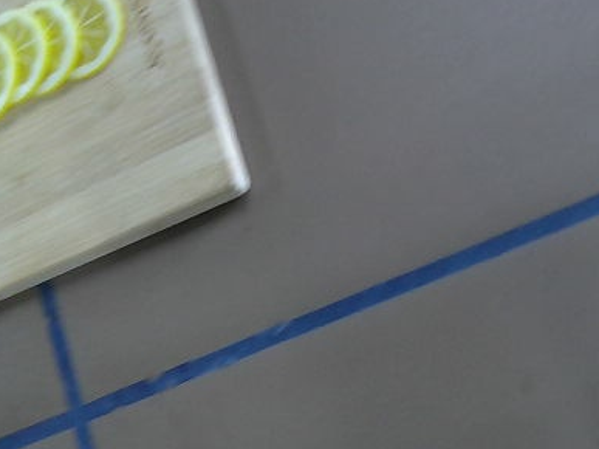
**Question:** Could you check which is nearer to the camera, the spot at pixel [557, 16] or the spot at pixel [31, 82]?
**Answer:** spot at pixel [557, 16]

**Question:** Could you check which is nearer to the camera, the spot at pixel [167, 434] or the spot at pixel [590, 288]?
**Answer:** spot at pixel [590, 288]

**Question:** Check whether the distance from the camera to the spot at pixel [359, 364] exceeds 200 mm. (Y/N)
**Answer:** Y

